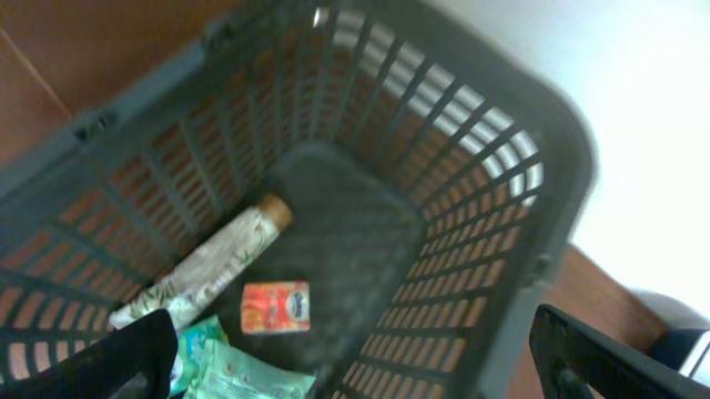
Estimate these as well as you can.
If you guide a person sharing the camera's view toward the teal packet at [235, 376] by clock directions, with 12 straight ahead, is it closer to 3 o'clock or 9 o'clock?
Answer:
9 o'clock
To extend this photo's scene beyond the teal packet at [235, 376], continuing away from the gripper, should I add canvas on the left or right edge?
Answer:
left
